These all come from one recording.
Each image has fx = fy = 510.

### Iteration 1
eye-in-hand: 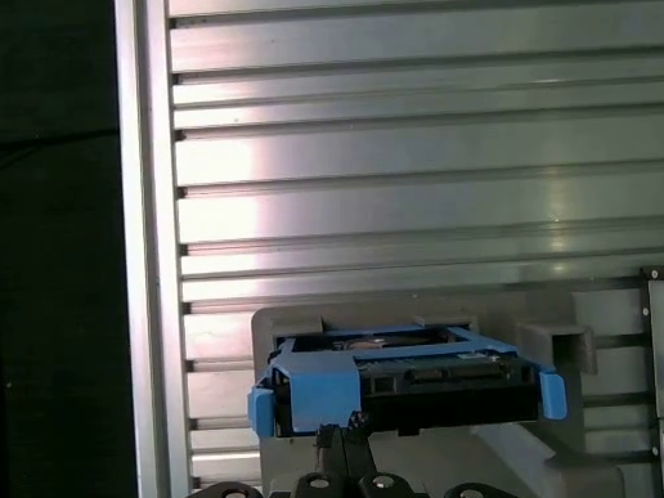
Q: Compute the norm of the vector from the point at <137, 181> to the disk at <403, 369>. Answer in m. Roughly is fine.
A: 0.24 m

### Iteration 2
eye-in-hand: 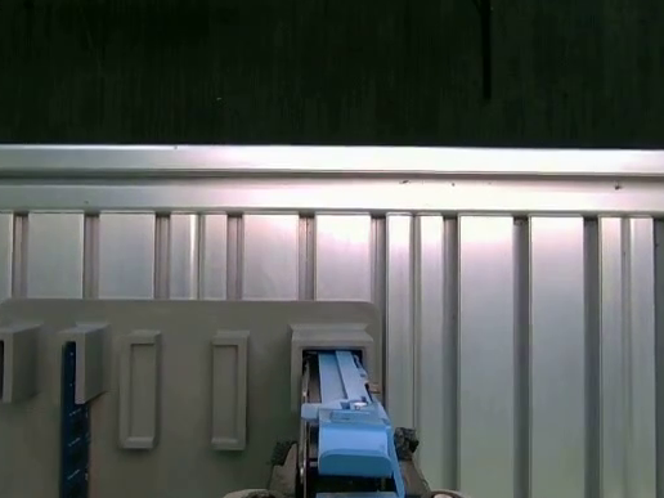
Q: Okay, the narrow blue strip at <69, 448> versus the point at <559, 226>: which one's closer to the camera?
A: the narrow blue strip at <69, 448>
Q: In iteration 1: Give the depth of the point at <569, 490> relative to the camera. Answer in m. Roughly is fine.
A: 0.20 m

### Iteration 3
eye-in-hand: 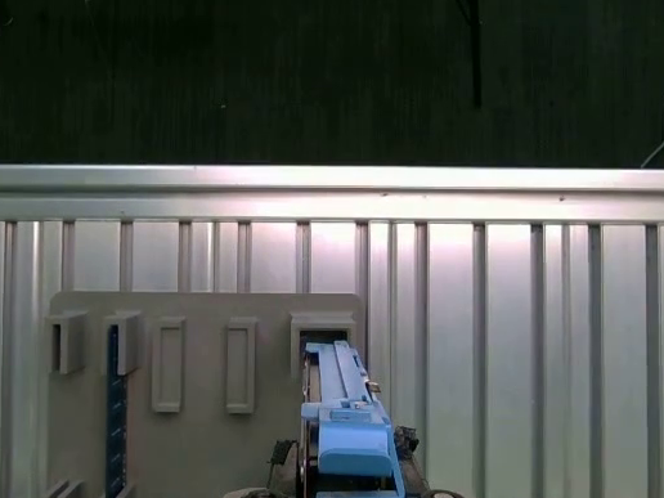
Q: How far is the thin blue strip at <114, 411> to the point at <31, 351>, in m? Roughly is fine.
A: 0.08 m
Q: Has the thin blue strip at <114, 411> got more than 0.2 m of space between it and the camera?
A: yes
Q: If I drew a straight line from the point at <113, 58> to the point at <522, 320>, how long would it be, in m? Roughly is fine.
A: 1.13 m
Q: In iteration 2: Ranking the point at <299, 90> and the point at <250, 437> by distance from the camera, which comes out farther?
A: the point at <299, 90>
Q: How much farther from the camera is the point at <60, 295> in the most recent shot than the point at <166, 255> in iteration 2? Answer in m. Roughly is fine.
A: 0.05 m

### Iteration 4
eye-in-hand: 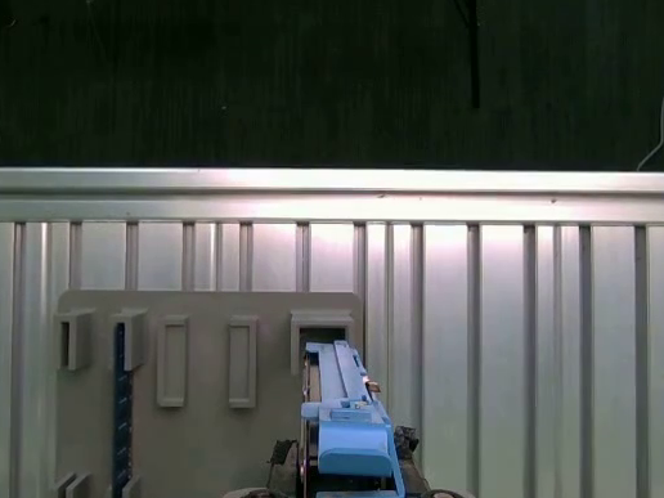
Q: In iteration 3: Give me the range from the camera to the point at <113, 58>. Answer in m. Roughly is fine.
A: 1.15 m
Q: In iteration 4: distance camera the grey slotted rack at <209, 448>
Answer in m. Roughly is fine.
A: 0.33 m
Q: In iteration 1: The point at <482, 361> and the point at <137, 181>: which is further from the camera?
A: the point at <137, 181>
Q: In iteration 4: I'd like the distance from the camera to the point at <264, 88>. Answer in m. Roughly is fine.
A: 1.17 m
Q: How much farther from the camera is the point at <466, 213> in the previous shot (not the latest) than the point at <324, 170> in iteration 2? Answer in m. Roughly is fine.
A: 0.07 m
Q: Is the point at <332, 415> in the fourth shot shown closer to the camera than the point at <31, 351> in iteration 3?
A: yes
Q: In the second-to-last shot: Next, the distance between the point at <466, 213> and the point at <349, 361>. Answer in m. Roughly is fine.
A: 0.17 m
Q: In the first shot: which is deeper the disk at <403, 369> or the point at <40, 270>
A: the point at <40, 270>
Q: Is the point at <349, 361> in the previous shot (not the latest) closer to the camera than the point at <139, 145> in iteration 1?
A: yes
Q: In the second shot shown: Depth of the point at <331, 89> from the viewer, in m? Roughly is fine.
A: 1.10 m
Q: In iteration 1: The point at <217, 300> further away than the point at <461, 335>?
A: yes
